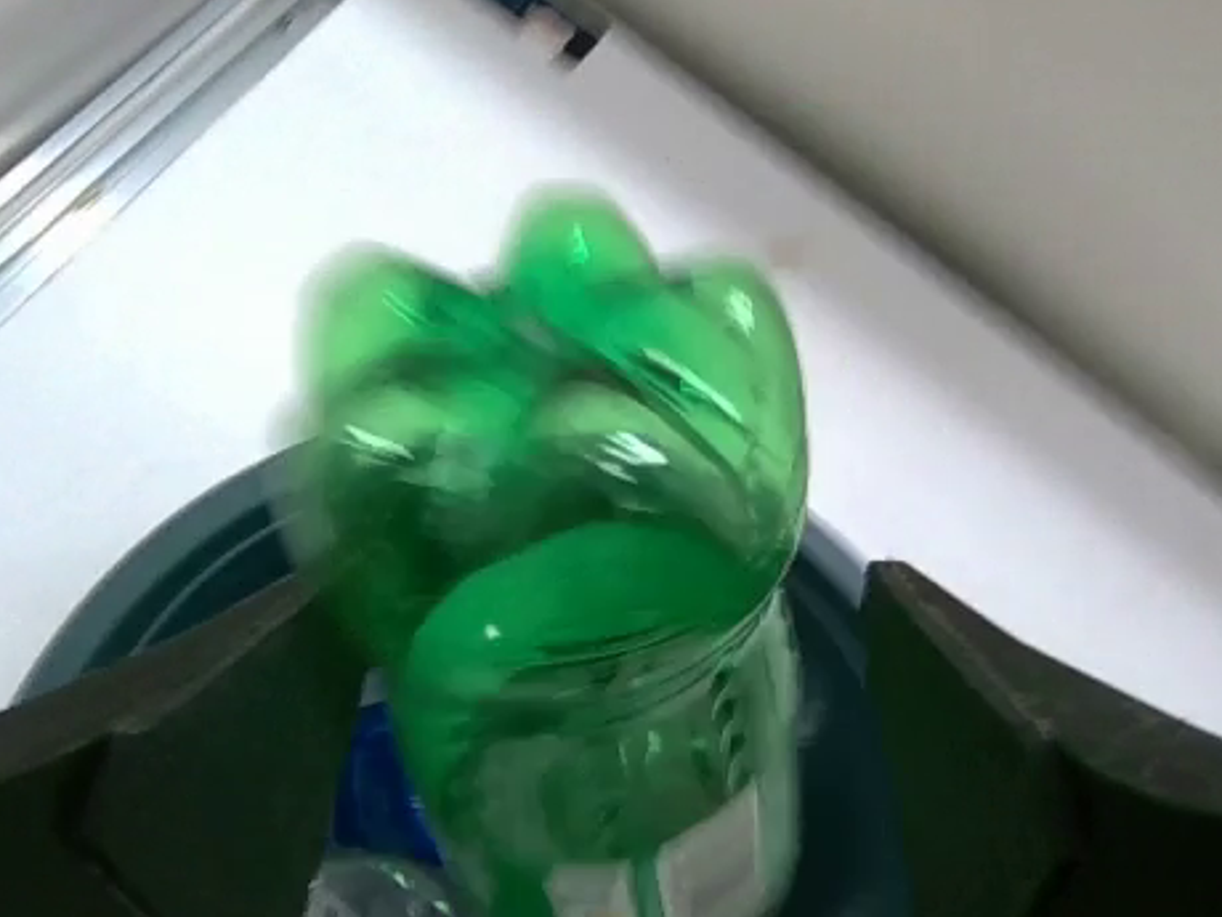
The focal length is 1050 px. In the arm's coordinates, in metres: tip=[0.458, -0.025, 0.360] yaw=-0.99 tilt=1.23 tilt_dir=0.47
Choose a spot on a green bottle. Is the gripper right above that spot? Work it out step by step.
Green bottle: pixel (524, 599)
Where the gripper would land: (612, 582)
Error right in the image ≈ -0.015 m
Error up in the image ≈ -0.007 m
Image right, in the arm's axes = (cos(yaw), sin(yaw)) = (cos(-0.99), sin(-0.99)) = (0.549, -0.836)
Image up, in the arm's axes = (-sin(yaw), cos(yaw)) = (0.836, 0.549)
Move = error right · image right + error up · image up = -0.015 · (0.549, -0.836) + (-0.007) · (0.836, 0.549) = (-0.014, 0.009) m
Goal = tip + move = (0.458, -0.025) + (-0.014, 0.009) = (0.444, -0.016) m
Distance to move = √((-0.014)² + 0.009²) = 0.017 m
Lined up (within 0.02 m)? 0.017 < 0.02, so yes
